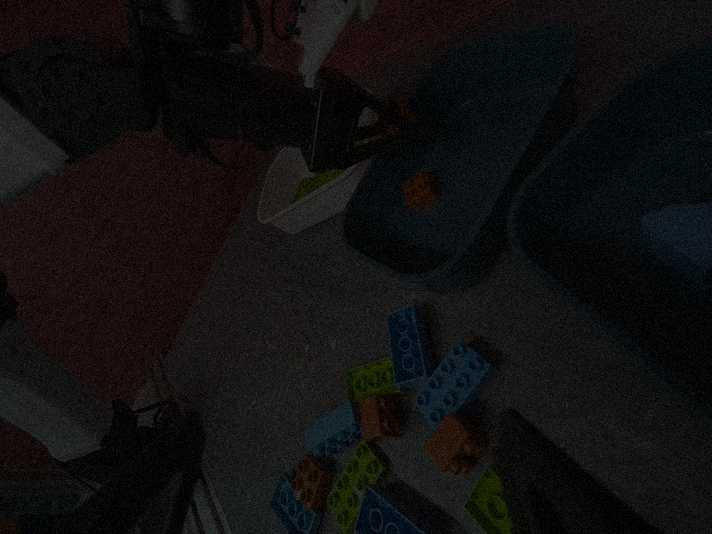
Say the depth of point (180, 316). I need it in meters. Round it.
about 0.76 meters
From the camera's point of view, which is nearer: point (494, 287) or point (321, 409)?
point (494, 287)
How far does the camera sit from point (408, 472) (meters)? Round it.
about 0.26 meters
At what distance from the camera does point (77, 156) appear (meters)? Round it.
about 0.20 meters
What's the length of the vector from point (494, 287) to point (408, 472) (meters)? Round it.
about 0.16 meters
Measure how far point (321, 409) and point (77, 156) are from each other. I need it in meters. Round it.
about 0.31 meters
